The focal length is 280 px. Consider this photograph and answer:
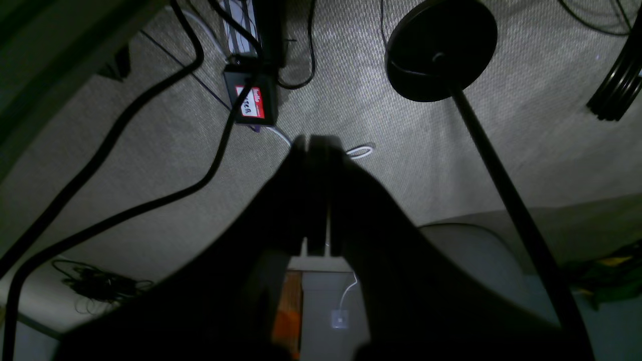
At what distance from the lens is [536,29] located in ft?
1.446

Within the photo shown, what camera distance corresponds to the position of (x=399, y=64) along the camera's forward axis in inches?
18.25

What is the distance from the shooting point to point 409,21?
0.412 m

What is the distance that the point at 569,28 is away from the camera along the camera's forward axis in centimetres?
44.0
